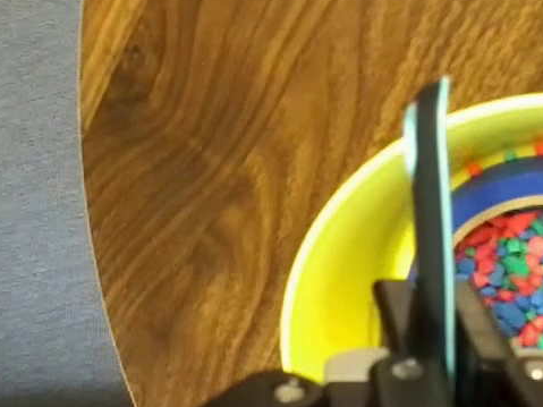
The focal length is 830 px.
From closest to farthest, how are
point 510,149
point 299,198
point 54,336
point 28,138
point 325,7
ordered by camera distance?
1. point 510,149
2. point 325,7
3. point 299,198
4. point 28,138
5. point 54,336

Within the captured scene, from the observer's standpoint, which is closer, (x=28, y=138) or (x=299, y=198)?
(x=299, y=198)

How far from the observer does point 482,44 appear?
29.7cm

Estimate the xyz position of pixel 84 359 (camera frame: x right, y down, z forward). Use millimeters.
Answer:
(-258, 217, 1138)

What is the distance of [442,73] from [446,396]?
7.92 inches

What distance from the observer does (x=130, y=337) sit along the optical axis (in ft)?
1.26

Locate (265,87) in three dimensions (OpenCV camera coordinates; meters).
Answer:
(-0.002, -0.044, 0.324)

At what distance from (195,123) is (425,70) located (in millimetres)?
94

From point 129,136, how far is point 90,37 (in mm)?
42

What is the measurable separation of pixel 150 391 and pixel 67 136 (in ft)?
2.29

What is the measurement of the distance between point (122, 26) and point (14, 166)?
30.81 inches

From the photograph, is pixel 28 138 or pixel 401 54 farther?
pixel 28 138

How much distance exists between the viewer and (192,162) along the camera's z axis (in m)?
0.34

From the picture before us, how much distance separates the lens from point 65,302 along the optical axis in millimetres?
1116

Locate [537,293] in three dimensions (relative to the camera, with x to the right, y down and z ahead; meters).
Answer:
(0.095, 0.032, 0.294)

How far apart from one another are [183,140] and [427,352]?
0.22m

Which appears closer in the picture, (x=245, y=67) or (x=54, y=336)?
(x=245, y=67)

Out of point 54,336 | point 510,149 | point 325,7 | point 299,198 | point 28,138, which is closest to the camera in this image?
point 510,149

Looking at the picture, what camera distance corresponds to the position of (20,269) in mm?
1115

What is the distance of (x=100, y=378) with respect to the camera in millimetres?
1141

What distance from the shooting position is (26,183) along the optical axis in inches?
42.16

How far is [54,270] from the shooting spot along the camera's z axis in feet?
3.62

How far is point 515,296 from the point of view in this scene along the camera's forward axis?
0.30 m
